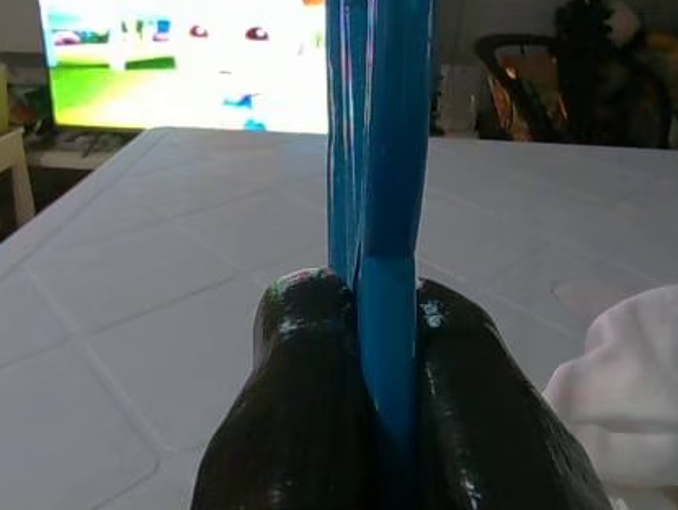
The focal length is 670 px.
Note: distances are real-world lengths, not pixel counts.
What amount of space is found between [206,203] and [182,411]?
0.284 m

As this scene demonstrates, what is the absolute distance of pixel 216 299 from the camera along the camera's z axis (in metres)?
0.407

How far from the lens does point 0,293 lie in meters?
0.394

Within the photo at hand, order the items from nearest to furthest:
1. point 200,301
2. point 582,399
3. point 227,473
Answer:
1. point 227,473
2. point 582,399
3. point 200,301

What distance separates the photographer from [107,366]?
33.4cm

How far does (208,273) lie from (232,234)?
0.071 metres

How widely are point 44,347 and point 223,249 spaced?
15.9 centimetres

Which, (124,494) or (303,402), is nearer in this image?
(303,402)

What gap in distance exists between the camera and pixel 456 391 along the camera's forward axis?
0.065 metres

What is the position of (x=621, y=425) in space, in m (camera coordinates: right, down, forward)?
(0.087, 0.052, 0.205)

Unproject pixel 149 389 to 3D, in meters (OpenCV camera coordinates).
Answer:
(-0.091, 0.065, 0.319)

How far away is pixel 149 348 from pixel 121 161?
0.370 metres

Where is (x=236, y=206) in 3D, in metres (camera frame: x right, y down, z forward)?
(-0.086, -0.040, 0.558)

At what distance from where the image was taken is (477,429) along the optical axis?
0.062 metres

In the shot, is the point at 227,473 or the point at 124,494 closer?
the point at 227,473

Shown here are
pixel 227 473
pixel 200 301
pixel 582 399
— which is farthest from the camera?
pixel 200 301

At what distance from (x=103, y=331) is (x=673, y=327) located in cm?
28.0

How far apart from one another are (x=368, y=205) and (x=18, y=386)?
0.294 metres

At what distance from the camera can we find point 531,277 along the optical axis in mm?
454

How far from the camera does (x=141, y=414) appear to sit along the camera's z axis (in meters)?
0.301

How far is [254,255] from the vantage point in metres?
0.469

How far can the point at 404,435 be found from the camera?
0.221 ft

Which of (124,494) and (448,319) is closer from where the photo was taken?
(448,319)
